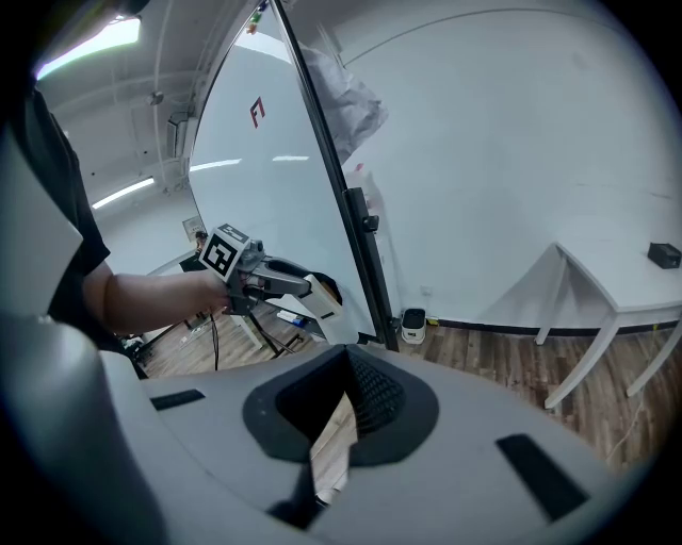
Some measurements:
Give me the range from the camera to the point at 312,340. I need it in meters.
Around 1.568 meters.
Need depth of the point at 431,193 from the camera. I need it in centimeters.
Roughly 86.2 centimeters.
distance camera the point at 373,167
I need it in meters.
I'd say 0.970 meters.
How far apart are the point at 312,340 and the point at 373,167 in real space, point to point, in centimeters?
I get 162.8 centimeters.
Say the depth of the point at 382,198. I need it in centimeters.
I'd say 104.6 centimeters.
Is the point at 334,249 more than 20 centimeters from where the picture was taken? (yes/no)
yes
